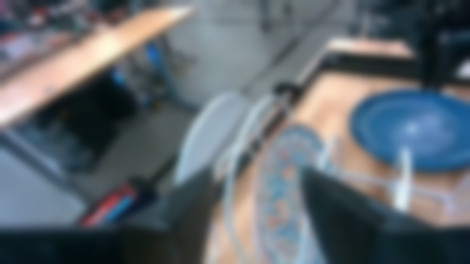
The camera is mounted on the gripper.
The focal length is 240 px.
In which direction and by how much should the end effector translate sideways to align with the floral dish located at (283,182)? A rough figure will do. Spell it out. Four centimetres to the right.
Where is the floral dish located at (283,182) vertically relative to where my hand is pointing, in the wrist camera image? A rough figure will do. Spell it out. Ten centimetres down.
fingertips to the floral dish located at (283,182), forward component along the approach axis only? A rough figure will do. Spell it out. Fifteen centimetres.
